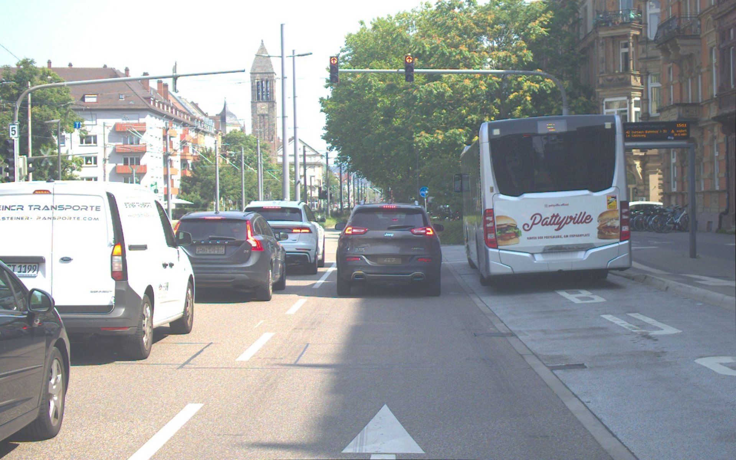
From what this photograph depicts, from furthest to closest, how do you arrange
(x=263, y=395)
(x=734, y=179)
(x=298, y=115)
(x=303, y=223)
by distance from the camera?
1. (x=298, y=115)
2. (x=734, y=179)
3. (x=303, y=223)
4. (x=263, y=395)

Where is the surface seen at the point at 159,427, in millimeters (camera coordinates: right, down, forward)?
(-1442, 1408, 9205)

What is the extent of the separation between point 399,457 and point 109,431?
2.19 meters

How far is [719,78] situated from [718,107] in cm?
123

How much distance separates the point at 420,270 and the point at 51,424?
14134 mm

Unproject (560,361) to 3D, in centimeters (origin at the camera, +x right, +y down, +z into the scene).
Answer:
(196, 136, 1325)

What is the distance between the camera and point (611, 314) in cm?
1787

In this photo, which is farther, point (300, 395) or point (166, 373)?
point (166, 373)

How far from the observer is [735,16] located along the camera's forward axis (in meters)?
45.9

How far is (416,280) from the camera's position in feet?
74.0

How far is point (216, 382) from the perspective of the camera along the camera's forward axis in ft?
38.2

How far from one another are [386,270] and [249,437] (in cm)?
1345

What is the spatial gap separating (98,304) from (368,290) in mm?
10094

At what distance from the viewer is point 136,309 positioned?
41.5 feet

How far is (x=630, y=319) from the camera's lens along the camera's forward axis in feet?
56.3

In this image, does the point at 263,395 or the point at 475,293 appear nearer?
the point at 263,395

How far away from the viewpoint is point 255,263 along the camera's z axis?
2103 centimetres

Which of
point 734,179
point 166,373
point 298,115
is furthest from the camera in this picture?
point 298,115

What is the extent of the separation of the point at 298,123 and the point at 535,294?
39.3 metres

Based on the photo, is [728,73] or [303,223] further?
[728,73]

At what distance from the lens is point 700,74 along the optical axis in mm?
56540

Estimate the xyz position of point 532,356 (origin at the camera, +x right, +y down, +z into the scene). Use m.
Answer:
(1.75, 1.37, 13.79)

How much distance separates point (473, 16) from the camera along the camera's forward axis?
79.5m
